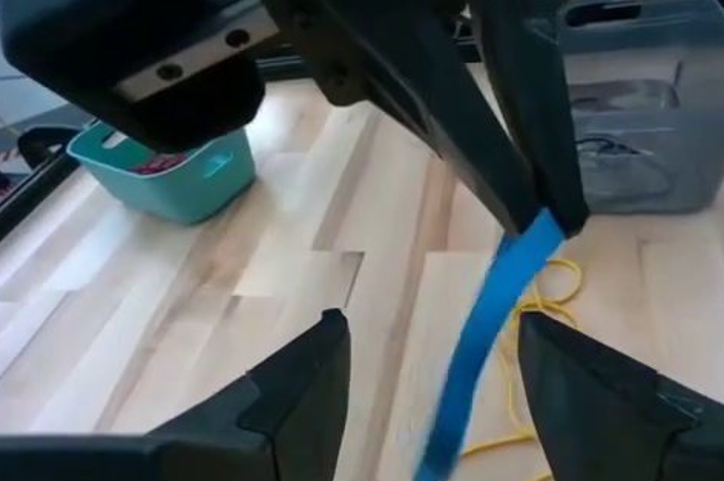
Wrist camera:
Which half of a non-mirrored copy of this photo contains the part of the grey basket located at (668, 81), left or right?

right

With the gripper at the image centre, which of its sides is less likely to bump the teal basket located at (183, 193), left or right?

right

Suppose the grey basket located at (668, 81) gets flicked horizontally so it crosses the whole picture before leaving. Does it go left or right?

left

